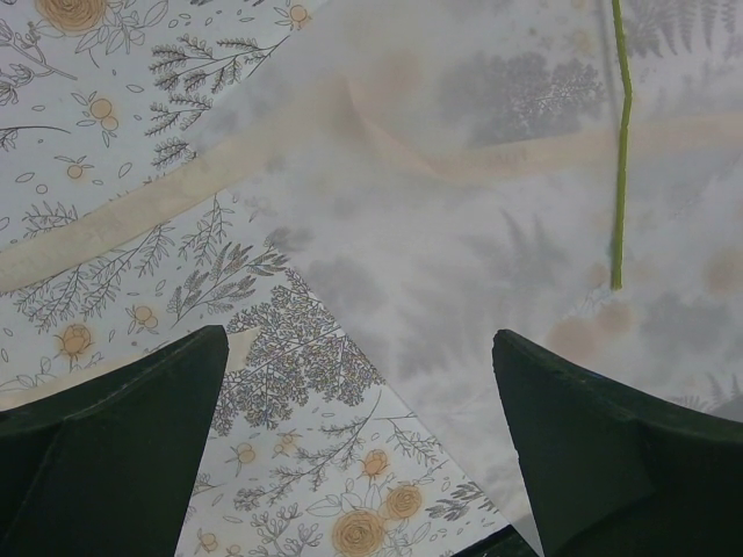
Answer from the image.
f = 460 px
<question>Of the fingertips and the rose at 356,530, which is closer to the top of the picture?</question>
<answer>the fingertips</answer>
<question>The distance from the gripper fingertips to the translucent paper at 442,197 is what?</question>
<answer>0.198 m</answer>
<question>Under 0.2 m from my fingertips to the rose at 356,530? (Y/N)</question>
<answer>N</answer>
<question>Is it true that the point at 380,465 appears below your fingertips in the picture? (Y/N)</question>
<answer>Y</answer>
